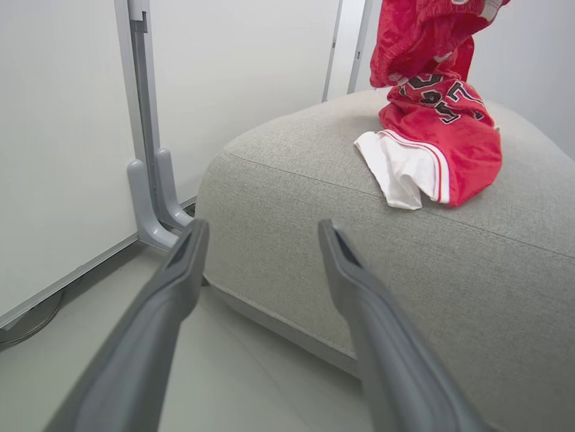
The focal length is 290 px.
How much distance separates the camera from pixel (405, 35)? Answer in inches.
Pixel (405, 35) sits about 14.0 inches away.
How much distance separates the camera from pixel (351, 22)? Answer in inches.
Pixel (351, 22) sits about 50.3 inches away.
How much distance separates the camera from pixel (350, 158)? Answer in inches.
Pixel (350, 158) sits about 14.4 inches away.
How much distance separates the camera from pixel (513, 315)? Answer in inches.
Pixel (513, 315) sits about 11.0 inches away.
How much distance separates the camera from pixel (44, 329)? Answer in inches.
Pixel (44, 329) sits about 19.7 inches away.
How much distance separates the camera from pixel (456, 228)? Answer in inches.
Pixel (456, 228) sits about 11.6 inches away.
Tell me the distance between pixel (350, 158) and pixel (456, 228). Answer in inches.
About 5.5 inches, straight-line.
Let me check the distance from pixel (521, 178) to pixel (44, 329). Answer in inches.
I get 30.2 inches.
